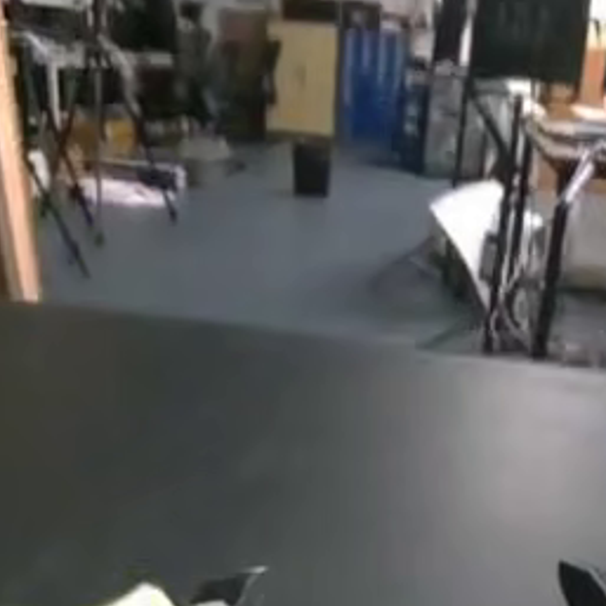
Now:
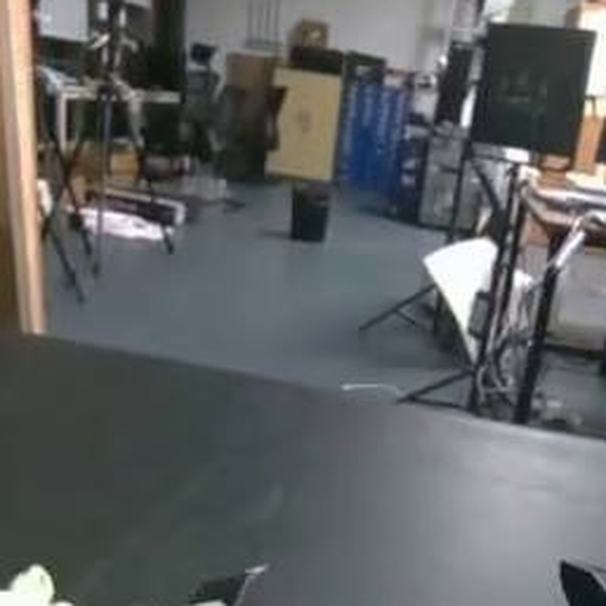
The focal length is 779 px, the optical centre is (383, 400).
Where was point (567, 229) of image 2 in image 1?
[575, 163]
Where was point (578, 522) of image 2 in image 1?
[599, 463]
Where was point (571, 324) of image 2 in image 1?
[584, 264]
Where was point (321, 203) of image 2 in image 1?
[323, 157]
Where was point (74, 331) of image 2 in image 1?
[74, 299]
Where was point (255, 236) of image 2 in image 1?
[259, 196]
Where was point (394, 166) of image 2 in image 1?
[397, 114]
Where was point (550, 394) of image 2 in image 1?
[566, 337]
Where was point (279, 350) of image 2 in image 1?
[288, 309]
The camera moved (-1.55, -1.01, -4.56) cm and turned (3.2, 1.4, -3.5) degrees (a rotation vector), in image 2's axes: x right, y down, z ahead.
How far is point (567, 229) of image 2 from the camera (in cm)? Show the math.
In image 1: (575, 163)
Lens distortion: small
Without the rotation = (575, 163) rotated by (-3.2, -1.4, 3.5) degrees = (565, 222)
Parallax in y = 222 − 229 = -7 px, too small to triangulate
Depth by eye ≈ 217.0 cm
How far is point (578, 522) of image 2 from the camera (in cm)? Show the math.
In image 1: (599, 463)
Lens distortion: small
Without the rotation = (599, 463) rotated by (-3.2, -1.4, 3.5) degrees = (574, 519)
Parallax in x = 574 − 578 = -4 px, too small to triangulate
Depth by eye ≈ 48.8 cm
